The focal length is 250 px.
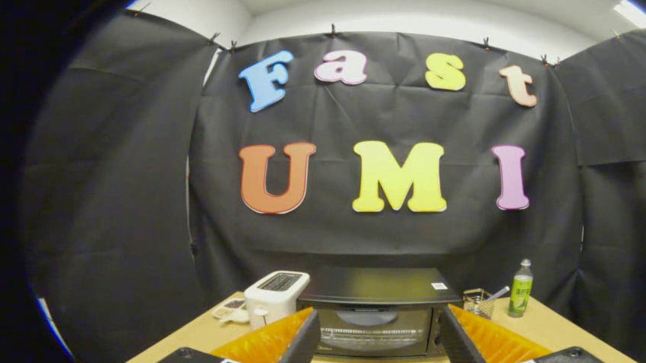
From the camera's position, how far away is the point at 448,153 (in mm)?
870

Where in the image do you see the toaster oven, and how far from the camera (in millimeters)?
[378,314], 378 millimeters

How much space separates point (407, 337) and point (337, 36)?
4.695 feet

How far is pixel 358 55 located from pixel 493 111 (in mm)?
697

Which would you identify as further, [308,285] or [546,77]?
[546,77]

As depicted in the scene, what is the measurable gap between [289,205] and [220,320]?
0.531 m

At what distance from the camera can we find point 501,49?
92.8 cm

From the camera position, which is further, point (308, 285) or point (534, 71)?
point (534, 71)

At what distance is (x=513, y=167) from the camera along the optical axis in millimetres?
773

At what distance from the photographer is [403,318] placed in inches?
14.43

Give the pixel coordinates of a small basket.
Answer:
(476, 302)

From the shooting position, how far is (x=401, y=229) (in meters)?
0.819

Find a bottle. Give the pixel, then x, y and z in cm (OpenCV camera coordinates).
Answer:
[520,288], at (53.4, 33.4, 44.3)

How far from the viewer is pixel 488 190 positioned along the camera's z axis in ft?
2.578

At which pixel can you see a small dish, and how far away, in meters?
[229,310], 0.609 meters

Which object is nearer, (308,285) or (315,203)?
(308,285)

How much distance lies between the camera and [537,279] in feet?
2.142

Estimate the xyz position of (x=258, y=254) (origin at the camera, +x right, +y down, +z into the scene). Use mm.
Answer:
(-263, 305, 884)

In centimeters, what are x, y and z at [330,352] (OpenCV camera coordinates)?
(-1.1, 41.7, 40.4)

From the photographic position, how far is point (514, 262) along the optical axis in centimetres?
70.1

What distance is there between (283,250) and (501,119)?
1.115 meters
